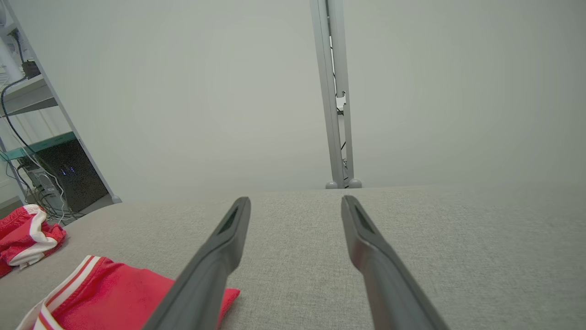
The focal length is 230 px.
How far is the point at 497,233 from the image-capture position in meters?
0.253

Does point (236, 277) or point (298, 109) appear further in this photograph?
point (298, 109)

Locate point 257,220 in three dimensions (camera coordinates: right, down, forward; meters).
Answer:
(-0.057, 0.060, 0.360)

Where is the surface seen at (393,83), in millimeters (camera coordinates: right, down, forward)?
(254, -251, 565)

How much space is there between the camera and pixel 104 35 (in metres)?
0.676

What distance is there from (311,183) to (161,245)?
0.491 meters

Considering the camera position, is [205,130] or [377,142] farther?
[205,130]

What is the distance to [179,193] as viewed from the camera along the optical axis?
35.67 inches

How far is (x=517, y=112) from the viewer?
20.37 inches

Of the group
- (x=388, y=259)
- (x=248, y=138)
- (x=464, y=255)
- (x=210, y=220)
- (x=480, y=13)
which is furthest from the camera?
(x=248, y=138)

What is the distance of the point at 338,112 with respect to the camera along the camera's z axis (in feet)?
2.101

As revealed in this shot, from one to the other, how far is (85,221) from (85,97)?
57.0cm

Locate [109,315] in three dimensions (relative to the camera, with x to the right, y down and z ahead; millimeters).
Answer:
(-186, 134, 221)

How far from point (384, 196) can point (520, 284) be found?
19.8 cm

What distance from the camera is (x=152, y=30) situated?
25.12 inches

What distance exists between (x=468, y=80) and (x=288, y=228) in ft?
1.814

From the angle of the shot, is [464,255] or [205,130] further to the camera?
[205,130]

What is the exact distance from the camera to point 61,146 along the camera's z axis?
132.7 centimetres

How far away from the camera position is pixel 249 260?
10.97 inches

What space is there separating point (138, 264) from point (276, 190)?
511mm

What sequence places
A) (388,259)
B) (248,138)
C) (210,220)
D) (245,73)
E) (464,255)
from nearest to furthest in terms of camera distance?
(388,259)
(464,255)
(210,220)
(245,73)
(248,138)

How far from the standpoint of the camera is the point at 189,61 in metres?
0.657

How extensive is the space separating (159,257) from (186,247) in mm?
37
